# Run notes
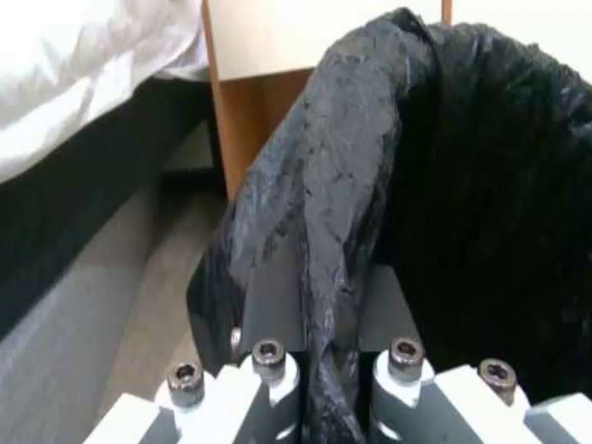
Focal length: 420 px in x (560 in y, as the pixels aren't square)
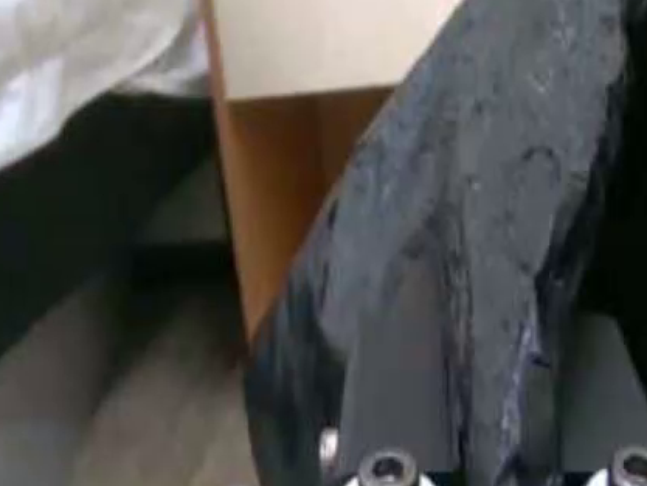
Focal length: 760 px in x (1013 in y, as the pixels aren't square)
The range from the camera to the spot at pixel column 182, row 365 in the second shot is 1.00 metres.
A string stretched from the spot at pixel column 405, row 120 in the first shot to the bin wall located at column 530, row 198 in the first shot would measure 0.09 metres.
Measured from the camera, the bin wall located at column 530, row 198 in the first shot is 0.20 metres away.
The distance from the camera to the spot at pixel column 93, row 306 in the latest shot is 0.96 metres.
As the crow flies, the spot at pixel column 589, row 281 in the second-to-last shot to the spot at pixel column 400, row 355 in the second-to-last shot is 0.18 metres.
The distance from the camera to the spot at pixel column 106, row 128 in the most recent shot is 0.73 metres.
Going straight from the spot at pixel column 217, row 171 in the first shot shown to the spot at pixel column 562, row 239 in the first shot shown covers 1.00 metres.
